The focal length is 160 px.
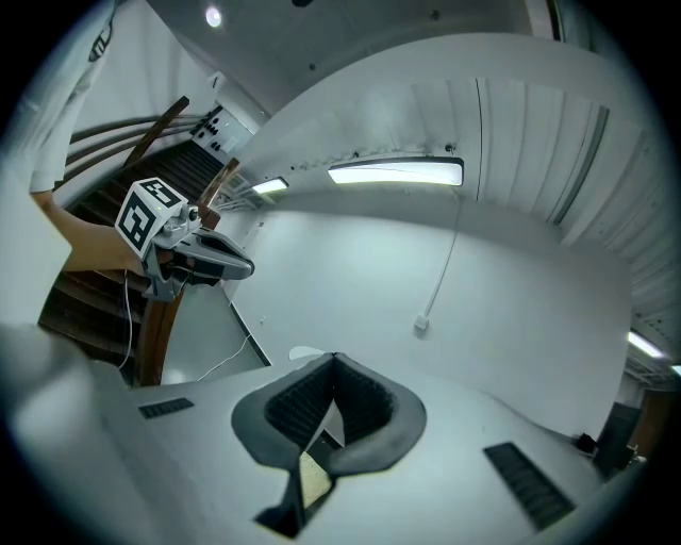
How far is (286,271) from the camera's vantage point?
6.927ft

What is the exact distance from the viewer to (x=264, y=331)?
1.901 meters

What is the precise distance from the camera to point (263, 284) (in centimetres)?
229.3

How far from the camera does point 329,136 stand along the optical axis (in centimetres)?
129.9

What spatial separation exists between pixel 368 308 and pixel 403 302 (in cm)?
29.8

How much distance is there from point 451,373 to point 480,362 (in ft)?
0.679

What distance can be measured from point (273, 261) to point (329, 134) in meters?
1.840

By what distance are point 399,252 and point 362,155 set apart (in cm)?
103.8

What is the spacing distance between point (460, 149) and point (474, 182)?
13.02 inches

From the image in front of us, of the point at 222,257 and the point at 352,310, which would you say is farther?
the point at 352,310

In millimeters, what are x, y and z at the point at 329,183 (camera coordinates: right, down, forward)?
(-153, -1282, 2102)

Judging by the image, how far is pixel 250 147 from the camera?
161.3 cm

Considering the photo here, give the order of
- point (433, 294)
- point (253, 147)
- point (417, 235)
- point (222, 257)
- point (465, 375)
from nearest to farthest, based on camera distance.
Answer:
point (222, 257), point (465, 375), point (433, 294), point (417, 235), point (253, 147)

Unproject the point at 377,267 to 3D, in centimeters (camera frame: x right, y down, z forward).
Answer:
(34.1, -5.9, 145.6)

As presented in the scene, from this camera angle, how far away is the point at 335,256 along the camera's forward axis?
176.6 centimetres

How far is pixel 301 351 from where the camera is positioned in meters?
1.041

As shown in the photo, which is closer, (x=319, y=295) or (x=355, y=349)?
(x=355, y=349)

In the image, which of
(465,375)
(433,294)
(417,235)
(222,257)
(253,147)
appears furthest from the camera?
(253,147)

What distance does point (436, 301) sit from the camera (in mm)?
1092

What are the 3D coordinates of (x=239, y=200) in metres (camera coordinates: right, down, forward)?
(-2.783, -2.045, 3.835)

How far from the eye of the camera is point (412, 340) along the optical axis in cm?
108.0

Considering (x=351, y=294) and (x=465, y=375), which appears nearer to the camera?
(x=465, y=375)

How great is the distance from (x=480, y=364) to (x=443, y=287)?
0.606 metres
